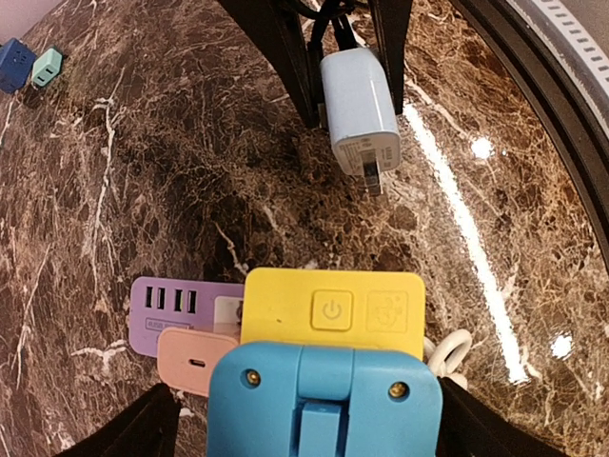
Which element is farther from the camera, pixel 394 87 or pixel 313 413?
pixel 394 87

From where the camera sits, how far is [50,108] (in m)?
0.303

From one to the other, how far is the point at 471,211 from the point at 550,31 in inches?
7.84

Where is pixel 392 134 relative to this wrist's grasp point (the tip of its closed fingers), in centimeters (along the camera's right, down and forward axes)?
(3.3, -8.9, 2.2)

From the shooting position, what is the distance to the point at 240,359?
0.084 m

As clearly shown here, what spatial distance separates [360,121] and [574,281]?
0.574ft

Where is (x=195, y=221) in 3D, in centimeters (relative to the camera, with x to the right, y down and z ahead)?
(-7.0, -0.6, 21.9)

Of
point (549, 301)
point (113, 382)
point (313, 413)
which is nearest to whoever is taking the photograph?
point (313, 413)

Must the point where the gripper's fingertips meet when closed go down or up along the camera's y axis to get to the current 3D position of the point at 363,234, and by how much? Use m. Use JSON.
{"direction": "up", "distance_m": 0.051}

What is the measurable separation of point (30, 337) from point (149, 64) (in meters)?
0.296

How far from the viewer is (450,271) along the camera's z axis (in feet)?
0.578

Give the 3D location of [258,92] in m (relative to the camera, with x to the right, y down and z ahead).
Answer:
(-0.029, -0.104, 0.231)

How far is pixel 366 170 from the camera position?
131mm

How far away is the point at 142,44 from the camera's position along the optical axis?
0.283 metres

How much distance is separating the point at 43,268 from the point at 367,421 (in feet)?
1.035

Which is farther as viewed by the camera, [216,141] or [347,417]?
[216,141]

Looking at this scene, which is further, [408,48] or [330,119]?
[408,48]

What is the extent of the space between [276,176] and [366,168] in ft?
0.302

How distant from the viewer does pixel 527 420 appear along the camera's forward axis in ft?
0.470

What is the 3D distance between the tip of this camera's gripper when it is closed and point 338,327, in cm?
2.7

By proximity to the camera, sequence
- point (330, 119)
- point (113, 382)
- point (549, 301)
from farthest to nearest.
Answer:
1. point (113, 382)
2. point (549, 301)
3. point (330, 119)

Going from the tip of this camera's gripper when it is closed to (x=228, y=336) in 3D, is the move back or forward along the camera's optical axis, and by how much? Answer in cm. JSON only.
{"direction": "forward", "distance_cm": 2.8}

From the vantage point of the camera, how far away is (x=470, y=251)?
17.6cm

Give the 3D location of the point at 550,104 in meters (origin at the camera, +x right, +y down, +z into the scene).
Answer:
(0.190, -0.094, 0.180)

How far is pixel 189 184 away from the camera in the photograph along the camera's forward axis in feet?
0.743

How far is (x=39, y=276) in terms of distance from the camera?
0.811 ft

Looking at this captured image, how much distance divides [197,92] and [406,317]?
0.236 meters
